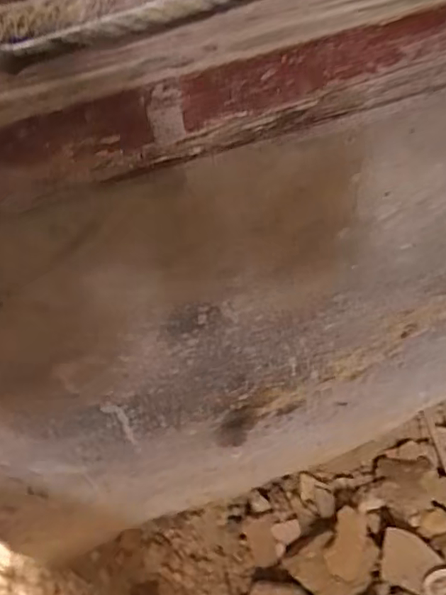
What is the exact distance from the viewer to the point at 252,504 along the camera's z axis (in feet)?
2.029

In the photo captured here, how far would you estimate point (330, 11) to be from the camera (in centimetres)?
20.6

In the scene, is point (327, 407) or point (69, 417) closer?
point (69, 417)

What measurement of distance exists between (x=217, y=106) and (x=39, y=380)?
194 millimetres

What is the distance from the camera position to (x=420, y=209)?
0.318 meters

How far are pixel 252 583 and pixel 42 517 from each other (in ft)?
0.776

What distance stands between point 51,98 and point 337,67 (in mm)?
113

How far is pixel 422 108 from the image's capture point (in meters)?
0.253

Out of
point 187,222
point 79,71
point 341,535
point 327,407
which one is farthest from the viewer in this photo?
point 341,535

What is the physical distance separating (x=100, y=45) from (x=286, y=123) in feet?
0.280

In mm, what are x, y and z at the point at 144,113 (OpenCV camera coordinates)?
(-30, -71, 206)

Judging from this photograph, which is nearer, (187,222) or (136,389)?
(187,222)

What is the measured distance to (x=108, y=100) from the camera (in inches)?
7.76

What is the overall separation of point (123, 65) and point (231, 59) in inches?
1.61

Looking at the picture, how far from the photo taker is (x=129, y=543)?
591 millimetres

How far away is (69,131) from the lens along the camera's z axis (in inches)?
7.91

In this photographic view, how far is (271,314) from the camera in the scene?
1.168ft

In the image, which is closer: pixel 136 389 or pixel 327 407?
pixel 136 389

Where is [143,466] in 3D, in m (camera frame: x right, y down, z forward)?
(-0.066, 0.137, 0.473)

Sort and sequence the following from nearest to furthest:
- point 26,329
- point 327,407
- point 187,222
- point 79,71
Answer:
point 79,71
point 187,222
point 26,329
point 327,407

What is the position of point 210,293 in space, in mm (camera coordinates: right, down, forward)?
(-7, -3, 312)

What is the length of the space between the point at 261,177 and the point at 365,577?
0.465 m

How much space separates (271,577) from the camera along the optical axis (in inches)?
23.77
